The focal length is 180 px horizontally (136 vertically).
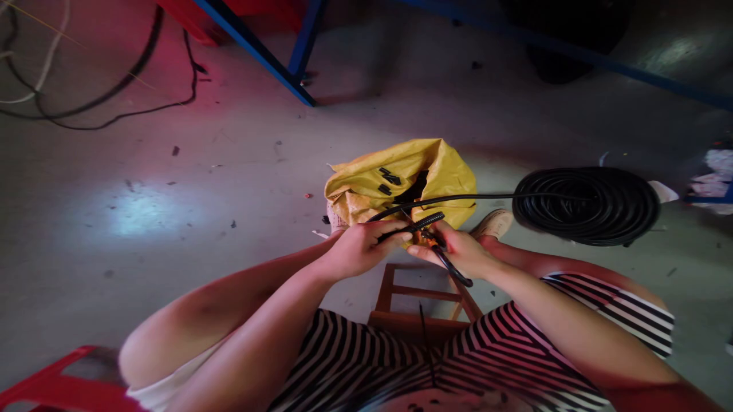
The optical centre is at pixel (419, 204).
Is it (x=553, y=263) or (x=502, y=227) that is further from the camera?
(x=502, y=227)

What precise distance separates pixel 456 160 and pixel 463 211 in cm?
21.1

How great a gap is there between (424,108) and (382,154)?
371 mm

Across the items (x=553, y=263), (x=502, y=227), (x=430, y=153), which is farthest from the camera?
(x=502, y=227)

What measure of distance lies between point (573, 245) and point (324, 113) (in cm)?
121.6

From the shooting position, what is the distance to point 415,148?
486mm

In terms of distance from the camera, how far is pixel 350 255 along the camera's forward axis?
0.217 meters

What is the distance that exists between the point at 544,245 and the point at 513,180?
17.68 inches

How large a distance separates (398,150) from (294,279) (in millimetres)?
422

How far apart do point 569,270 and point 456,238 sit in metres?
0.264

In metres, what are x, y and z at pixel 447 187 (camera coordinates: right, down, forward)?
(0.090, -0.071, 0.579)

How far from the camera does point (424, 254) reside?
0.251 m

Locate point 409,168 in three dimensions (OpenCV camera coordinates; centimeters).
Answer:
(-3.1, -15.2, 58.5)

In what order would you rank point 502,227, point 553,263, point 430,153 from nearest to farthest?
point 553,263
point 430,153
point 502,227

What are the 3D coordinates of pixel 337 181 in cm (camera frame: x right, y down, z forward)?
(-23.3, -8.5, 52.3)

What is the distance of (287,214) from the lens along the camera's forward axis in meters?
0.688

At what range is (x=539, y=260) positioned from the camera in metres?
0.429

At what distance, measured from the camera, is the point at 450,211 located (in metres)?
0.568

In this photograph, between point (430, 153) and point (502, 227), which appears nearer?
point (430, 153)

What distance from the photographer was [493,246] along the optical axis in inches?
23.22

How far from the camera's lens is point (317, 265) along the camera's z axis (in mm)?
219

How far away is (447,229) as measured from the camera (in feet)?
0.929
